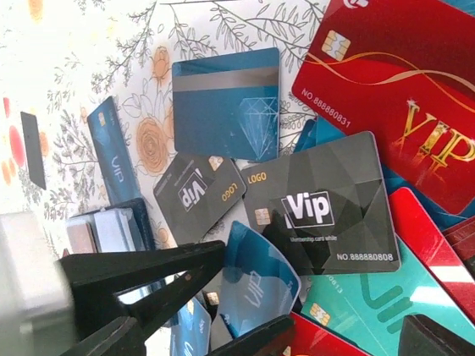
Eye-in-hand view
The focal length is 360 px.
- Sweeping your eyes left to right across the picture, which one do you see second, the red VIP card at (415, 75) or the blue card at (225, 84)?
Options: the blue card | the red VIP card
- the red VIP card
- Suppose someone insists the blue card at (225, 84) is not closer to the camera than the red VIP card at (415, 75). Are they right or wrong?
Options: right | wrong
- right
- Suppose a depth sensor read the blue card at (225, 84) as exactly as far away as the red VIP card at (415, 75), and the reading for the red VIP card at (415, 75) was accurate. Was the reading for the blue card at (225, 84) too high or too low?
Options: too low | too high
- too low
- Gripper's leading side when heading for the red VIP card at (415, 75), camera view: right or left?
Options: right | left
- right
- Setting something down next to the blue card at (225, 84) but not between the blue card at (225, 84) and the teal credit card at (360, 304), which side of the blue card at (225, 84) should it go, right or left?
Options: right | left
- left
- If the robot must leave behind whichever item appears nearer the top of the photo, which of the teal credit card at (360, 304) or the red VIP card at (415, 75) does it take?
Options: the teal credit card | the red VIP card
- the teal credit card
